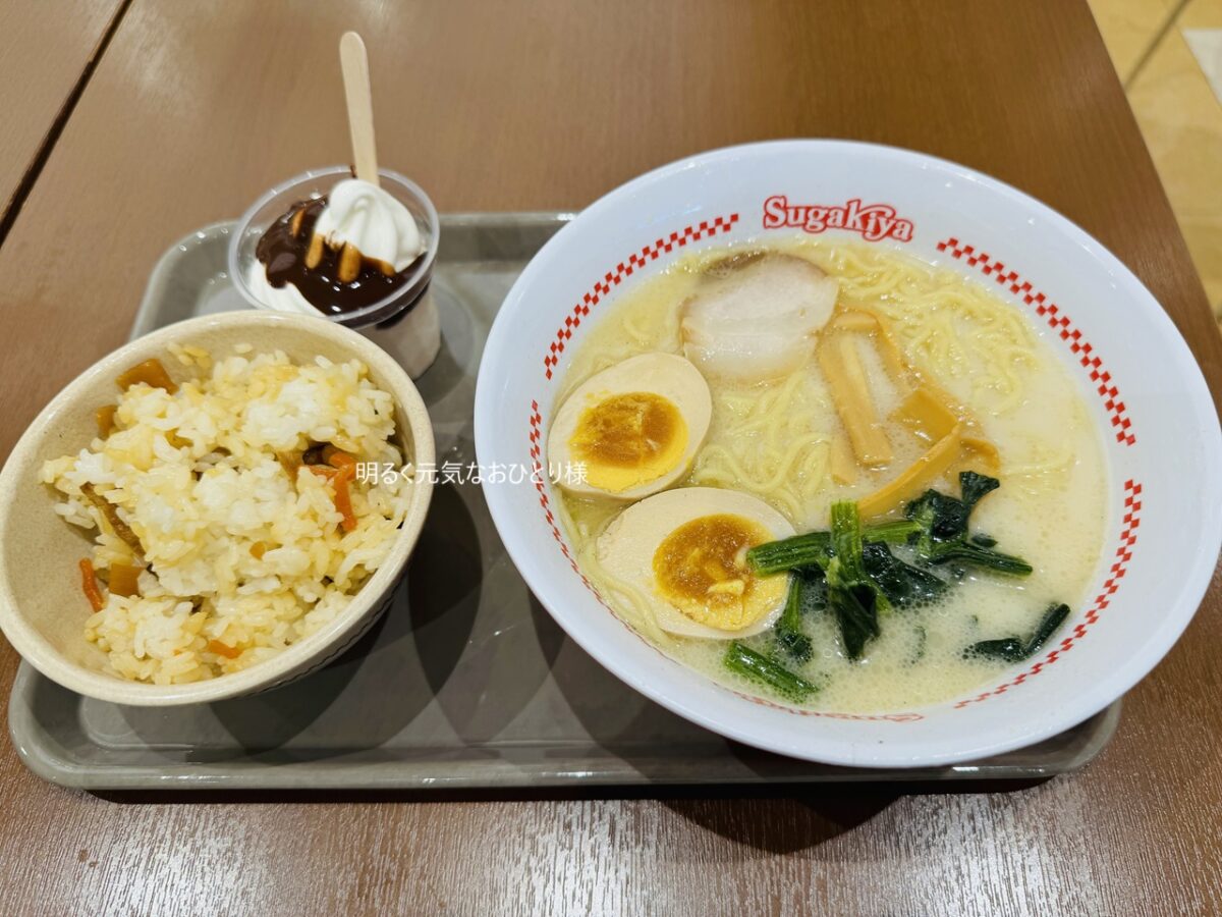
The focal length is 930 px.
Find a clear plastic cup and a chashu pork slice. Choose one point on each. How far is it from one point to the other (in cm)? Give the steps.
Clear plastic cup: pixel (380, 317), depth: about 30.8 cm
Chashu pork slice: pixel (757, 316), depth: about 31.8 cm
Offset in the image plane: about 12.6 cm
Depth offset = 31.8 - 30.8 = 1.0 cm
Total distance = sqrt(offset in the image plane^2 + depth offset^2) = sqrt(12.6^2 + 1.0^2) = 12.6 cm
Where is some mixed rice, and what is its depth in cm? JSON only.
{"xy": [231, 509], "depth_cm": 26.4}
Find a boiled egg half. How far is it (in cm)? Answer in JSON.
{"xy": [699, 560], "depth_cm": 26.3}
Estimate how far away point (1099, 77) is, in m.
0.430
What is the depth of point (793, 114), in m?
0.423
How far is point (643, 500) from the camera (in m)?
0.276
